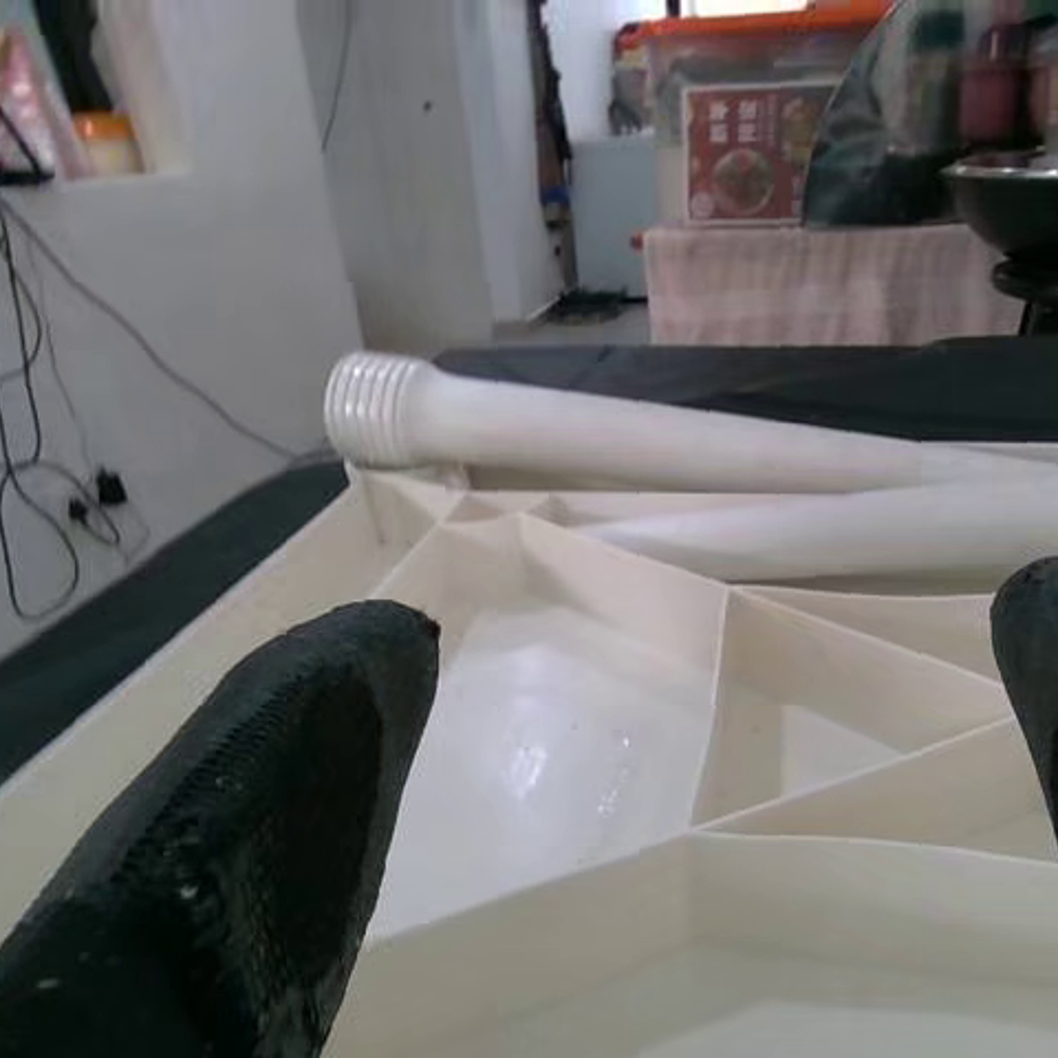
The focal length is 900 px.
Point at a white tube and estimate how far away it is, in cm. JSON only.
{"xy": [397, 413], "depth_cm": 30.9}
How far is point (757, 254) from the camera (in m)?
1.166
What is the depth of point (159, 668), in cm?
23.4
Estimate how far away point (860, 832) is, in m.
0.171
